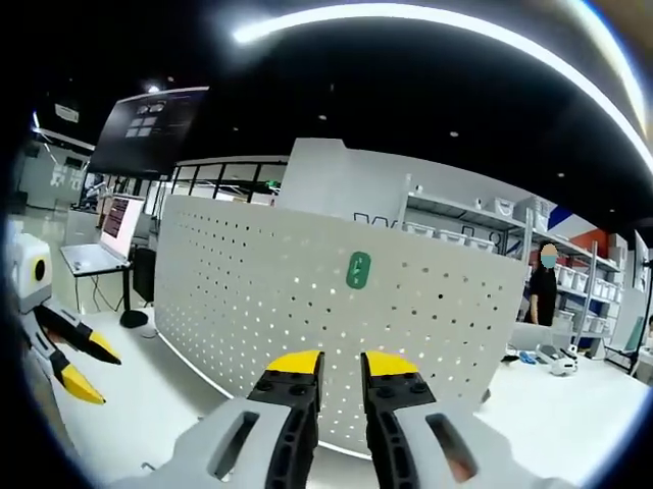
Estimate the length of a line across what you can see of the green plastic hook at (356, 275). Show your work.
Actual size ≈ 4.6 cm
Edge pixels: (354, 289), (362, 252)
Size in the image = sqrt((362 - 354)^2 + (289 - 252)^2) = 38 px
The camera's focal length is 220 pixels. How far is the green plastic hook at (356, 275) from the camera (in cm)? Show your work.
Depth = focal length * actual size / size in the image = 220 * 4.6 / 38 = 26.6 cm
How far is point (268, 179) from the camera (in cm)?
381.2
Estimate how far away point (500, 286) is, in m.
0.206
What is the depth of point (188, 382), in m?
0.297
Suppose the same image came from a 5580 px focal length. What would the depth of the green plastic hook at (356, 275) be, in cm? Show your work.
Depth = focal length * actual size / size in the image = 5580 * 4.6 / 38 = 675.5 cm
